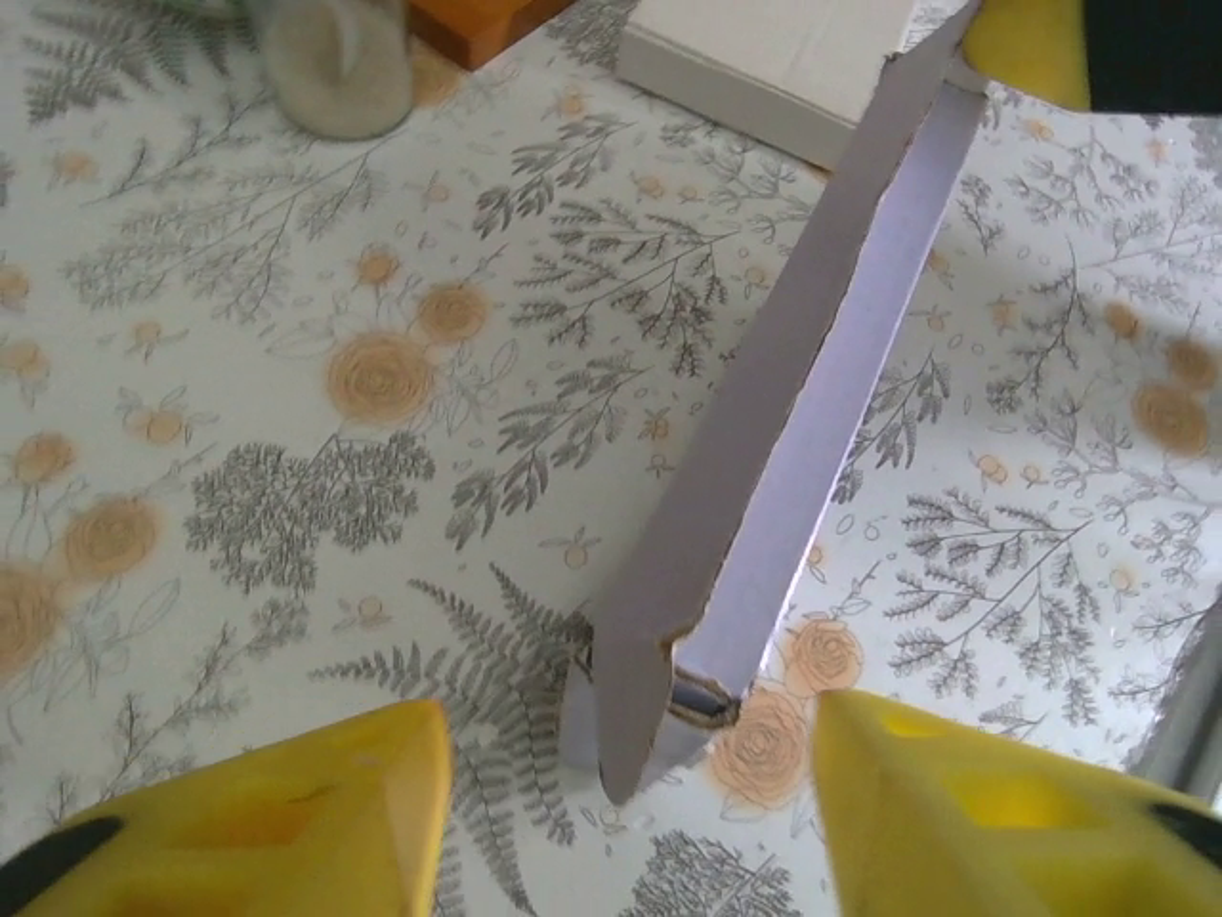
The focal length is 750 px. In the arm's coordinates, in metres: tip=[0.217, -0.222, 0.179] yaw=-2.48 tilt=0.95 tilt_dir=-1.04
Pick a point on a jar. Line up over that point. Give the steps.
Jar: at (337, 56)
Going straight down, the gripper lands at: (546, 804)
Gap right in the picture ≈ -0.098 m
Gap up in the picture ≈ 0.273 m
Picture right, in the arm's axes = (cos(yaw), sin(yaw)) = (cos(-2.48), sin(-2.48)) = (-0.789, -0.614)
Picture up, in the arm's axes = (-sin(yaw), cos(yaw)) = (0.614, -0.789)
Move = gap right × picture right + gap up × picture up = -0.098 × (-0.789, -0.614) + 0.273 × (0.614, -0.789) = (0.245, -0.155) m
Target = tip + move = (0.217, -0.222) + (0.245, -0.155) = (0.462, -0.377) m
Distance to move = √(0.245² + (-0.155)²) = 0.290 m
Already lined up (within 0.02 m)? 0.290 ≥ 0.02, so no
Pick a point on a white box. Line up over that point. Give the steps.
White box: at (783, 71)
Going straight down, the gripper lands at: (546, 804)
Gap right in the picture ≈ 0.102 m
Gap up in the picture ≈ 0.323 m
Picture right, in the arm's axes = (cos(yaw), sin(yaw)) = (cos(-2.48), sin(-2.48)) = (-0.789, -0.614)
Picture up, in the arm's axes = (-sin(yaw), cos(yaw)) = (0.614, -0.789)
Move = gap right × picture right + gap up × picture up = 0.102 × (-0.789, -0.614) + 0.323 × (0.614, -0.789) = (0.118, -0.317) m
Target = tip + move = (0.217, -0.222) + (0.118, -0.317) = (0.335, -0.539) m
Distance to move = √(0.118² + (-0.317)²) = 0.338 m
Already lined up (within 0.02 m)? 0.338 ≥ 0.02, so no
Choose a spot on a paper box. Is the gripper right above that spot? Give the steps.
Paper box: at (694, 606)
Going straight down, the gripper lands at: (546, 804)
Gap right in the picture ≈ 0.015 m
Gap up in the picture ≈ 0.024 m
Picture right, in the arm's axes = (cos(yaw), sin(yaw)) = (cos(-2.48), sin(-2.48)) = (-0.789, -0.614)
Picture up, in the arm's axes = (-sin(yaw), cos(yaw)) = (0.614, -0.789)
Move = gap right × picture right + gap up × picture up = 0.015 × (-0.789, -0.614) + 0.024 × (0.614, -0.789) = (0.003, -0.028) m
Target = tip + move = (0.217, -0.222) + (0.003, -0.028) = (0.220, -0.250) m
Distance to move = √(0.003² + (-0.028)²) = 0.028 m
Lined up (within 0.02 m)? 0.028 ≥ 0.02, so no
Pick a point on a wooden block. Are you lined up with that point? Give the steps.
Wooden block: at (468, 29)
Going straight down, the gripper lands at: (546, 804)
Gap right in the picture ≈ -0.051 m
Gap up in the picture ≈ 0.339 m
Picture right, in the arm's axes = (cos(yaw), sin(yaw)) = (cos(-2.48), sin(-2.48)) = (-0.789, -0.614)
Picture up, in the arm's axes = (-sin(yaw), cos(yaw)) = (0.614, -0.789)
Move = gap right × picture right + gap up × picture up = -0.051 × (-0.789, -0.614) + 0.339 × (0.614, -0.789) = (0.248, -0.236) m
Target = tip + move = (0.217, -0.222) + (0.248, -0.236) = (0.465, -0.458) m
Distance to move = √(0.248² + (-0.236)²) = 0.342 m
Lined up (within 0.02 m)? 0.342 ≥ 0.02, so no
